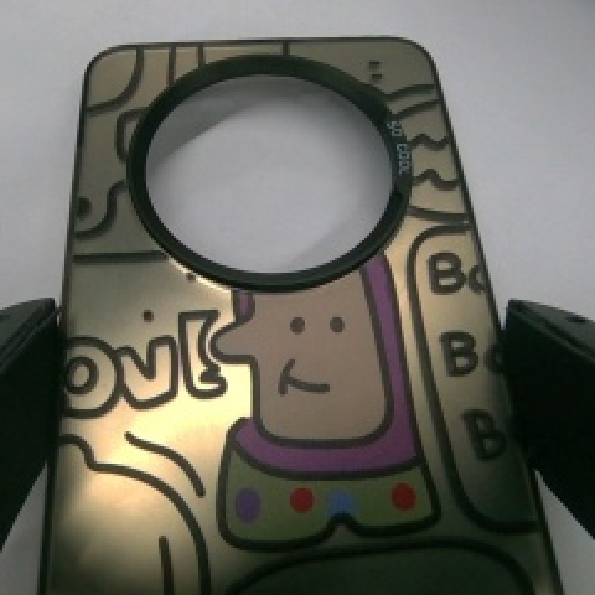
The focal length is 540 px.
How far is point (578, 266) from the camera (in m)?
0.108
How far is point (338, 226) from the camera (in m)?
0.113
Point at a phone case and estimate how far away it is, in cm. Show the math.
Pixel: (291, 459)
Edge pixels: (63, 316), (494, 316)
Apparent span = 494 - 63 = 431 px
Actual span ≈ 7.0 cm
Depth = focal length · actual span / apparent span = 540 · 7.0 / 431 = 8.8 cm
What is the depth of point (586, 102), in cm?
12.3
